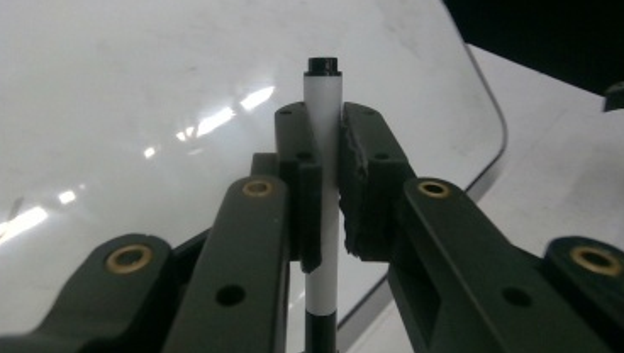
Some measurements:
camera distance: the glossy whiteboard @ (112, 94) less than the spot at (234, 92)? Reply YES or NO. YES.
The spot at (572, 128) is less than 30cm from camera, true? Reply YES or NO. NO.
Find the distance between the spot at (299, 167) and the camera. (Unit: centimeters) 8.5cm.
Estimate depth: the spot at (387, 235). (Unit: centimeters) 9.3cm.
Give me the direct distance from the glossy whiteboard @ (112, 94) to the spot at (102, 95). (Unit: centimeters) 0.4cm.
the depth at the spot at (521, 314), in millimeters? 51mm.
